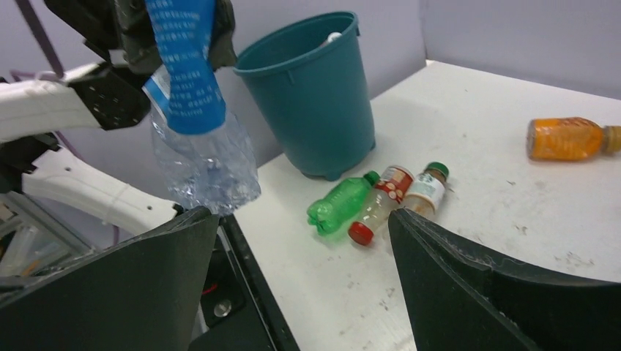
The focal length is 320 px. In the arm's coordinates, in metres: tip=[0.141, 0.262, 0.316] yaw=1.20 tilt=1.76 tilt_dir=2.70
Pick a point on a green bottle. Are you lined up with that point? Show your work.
Green bottle: pixel (337, 208)
Where the gripper would land if it went straight down: below the image
Offset right in the image ≈ -0.042 m
Offset up in the image ≈ 0.277 m
Image right, in the arm's axes = (cos(yaw), sin(yaw)) = (cos(1.20), sin(1.20)) = (0.362, 0.932)
Image up, in the arm's axes = (-sin(yaw), cos(yaw)) = (-0.932, 0.362)
Move = offset right · image right + offset up · image up = -0.042 · (0.362, 0.932) + 0.277 · (-0.932, 0.362) = (-0.273, 0.061) m
Goal = tip + move = (0.141, 0.262) + (-0.273, 0.061) = (-0.132, 0.323) m
Distance to move = √((-0.273)² + 0.061²) = 0.280 m
Lined up (within 0.02 m)? 0.280 ≥ 0.02, so no
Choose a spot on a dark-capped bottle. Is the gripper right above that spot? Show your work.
Dark-capped bottle: pixel (427, 189)
Where the gripper would land if it went straight down: below the image
Offset right in the image ≈ 0.103 m
Offset up in the image ≈ 0.271 m
Image right, in the arm's axes = (cos(yaw), sin(yaw)) = (cos(1.20), sin(1.20)) = (0.362, 0.932)
Image up, in the arm's axes = (-sin(yaw), cos(yaw)) = (-0.932, 0.362)
Move = offset right · image right + offset up · image up = 0.103 · (0.362, 0.932) + 0.271 · (-0.932, 0.362) = (-0.215, 0.194) m
Goal = tip + move = (0.141, 0.262) + (-0.215, 0.194) = (-0.074, 0.456) m
Distance to move = √((-0.215)² + 0.194²) = 0.290 m
Lined up (within 0.02 m)? 0.290 ≥ 0.02, so no
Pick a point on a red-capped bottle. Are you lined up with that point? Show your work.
Red-capped bottle: pixel (373, 208)
Where the gripper would land if it went straight down: below the image
Offset right in the image ≈ 0.014 m
Offset up in the image ≈ 0.270 m
Image right, in the arm's axes = (cos(yaw), sin(yaw)) = (cos(1.20), sin(1.20)) = (0.362, 0.932)
Image up, in the arm's axes = (-sin(yaw), cos(yaw)) = (-0.932, 0.362)
Move = offset right · image right + offset up · image up = 0.014 · (0.362, 0.932) + 0.270 · (-0.932, 0.362) = (-0.247, 0.111) m
Goal = tip + move = (0.141, 0.262) + (-0.247, 0.111) = (-0.106, 0.373) m
Distance to move = √((-0.247)² + 0.111²) = 0.271 m
Lined up (within 0.02 m)? 0.271 ≥ 0.02, so no
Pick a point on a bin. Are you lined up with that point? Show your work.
Bin: pixel (315, 96)
Where the gripper would land if it went straight down: below the image
Offset right in the image ≈ -0.026 m
Offset up in the image ≈ 0.381 m
Image right, in the arm's axes = (cos(yaw), sin(yaw)) = (cos(1.20), sin(1.20)) = (0.362, 0.932)
Image up, in the arm's axes = (-sin(yaw), cos(yaw)) = (-0.932, 0.362)
Move = offset right · image right + offset up · image up = -0.026 · (0.362, 0.932) + 0.381 · (-0.932, 0.362) = (-0.365, 0.114) m
Goal = tip + move = (0.141, 0.262) + (-0.365, 0.114) = (-0.224, 0.376) m
Distance to move = √((-0.365)² + 0.114²) = 0.382 m
Lined up (within 0.02 m)? 0.382 ≥ 0.02, so no
